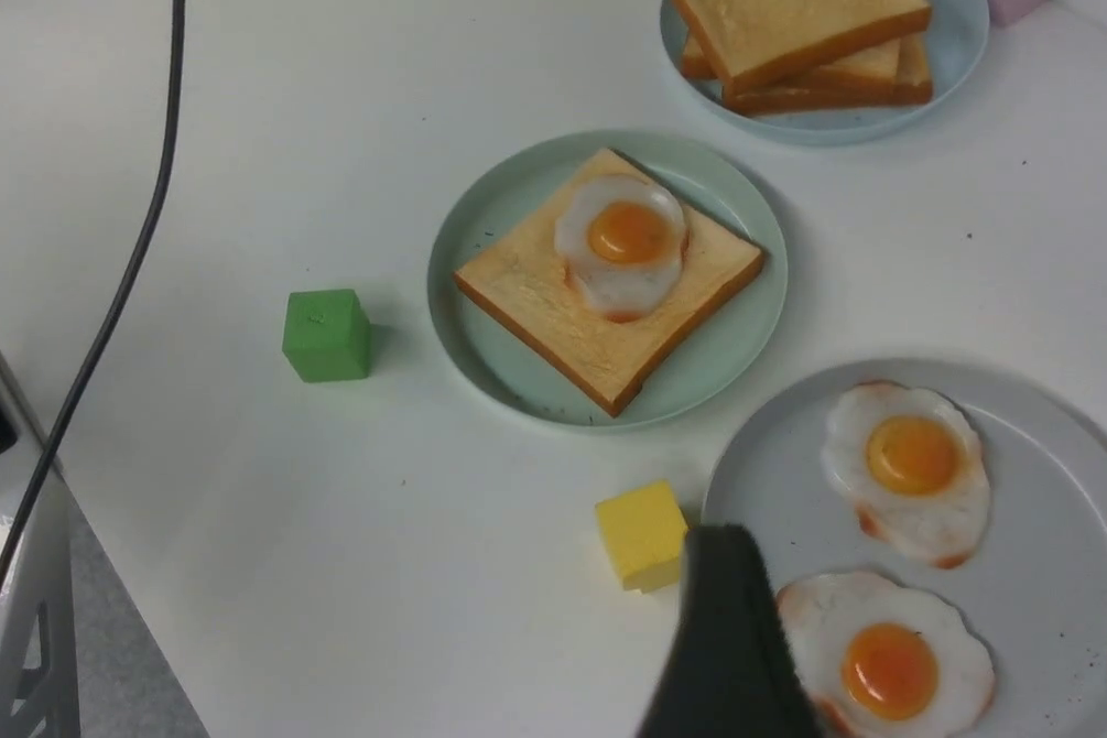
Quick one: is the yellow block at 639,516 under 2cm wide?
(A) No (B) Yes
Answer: A
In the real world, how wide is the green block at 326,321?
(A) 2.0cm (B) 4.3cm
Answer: B
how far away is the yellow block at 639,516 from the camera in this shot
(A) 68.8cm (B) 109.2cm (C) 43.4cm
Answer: C
